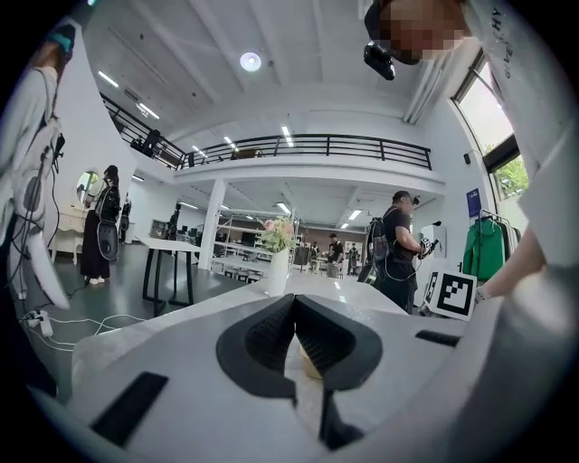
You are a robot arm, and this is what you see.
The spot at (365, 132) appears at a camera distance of 285 centimetres.
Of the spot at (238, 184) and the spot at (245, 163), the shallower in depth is the spot at (245, 163).
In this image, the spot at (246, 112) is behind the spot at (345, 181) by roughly 115 centimetres.
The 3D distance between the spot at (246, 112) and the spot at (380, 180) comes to 462 centimetres.
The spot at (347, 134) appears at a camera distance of 295 centimetres.
